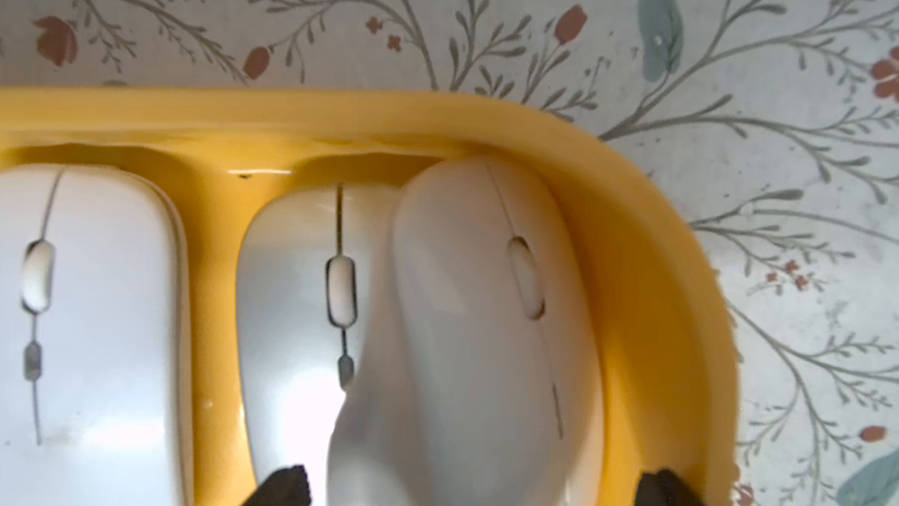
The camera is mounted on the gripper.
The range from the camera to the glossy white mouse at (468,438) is 4 inches.
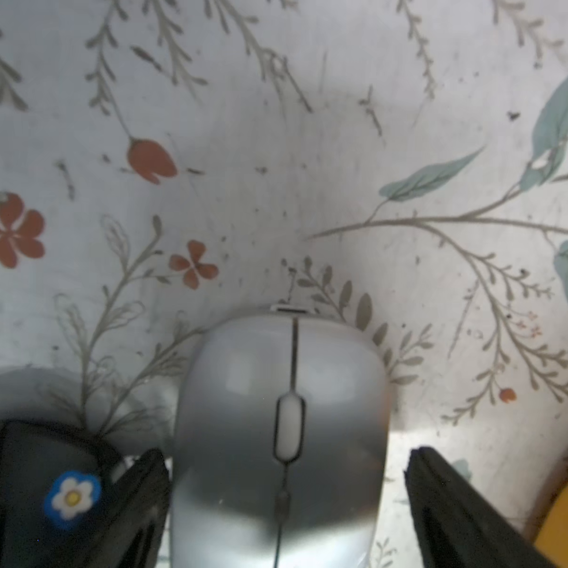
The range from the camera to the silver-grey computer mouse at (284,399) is 3 inches.
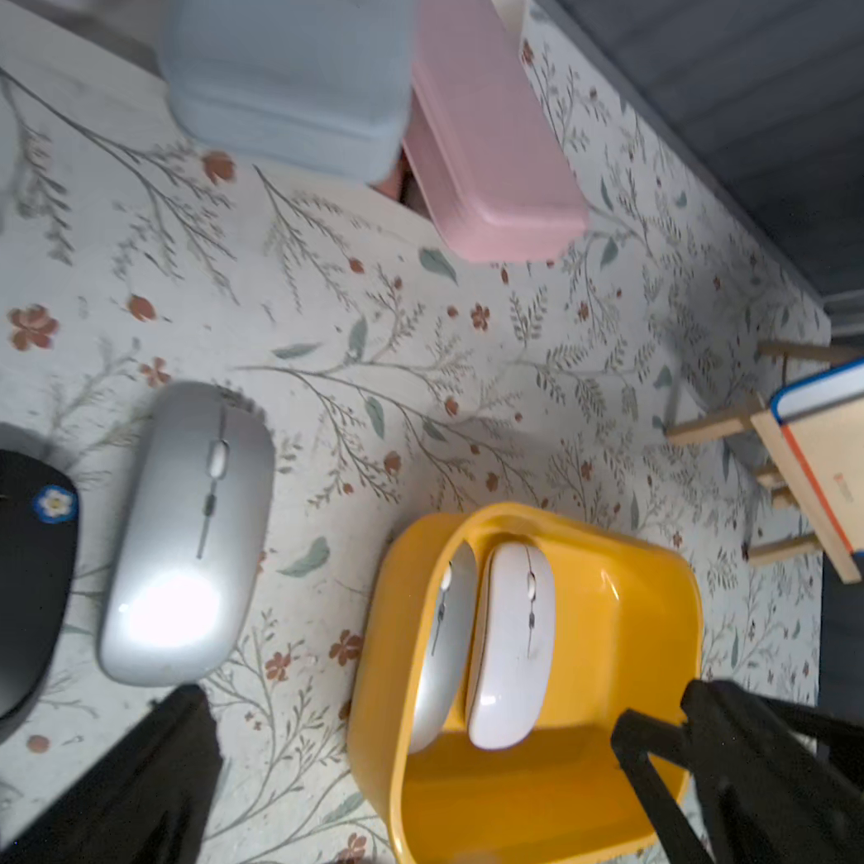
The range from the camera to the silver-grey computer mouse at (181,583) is 9 inches.
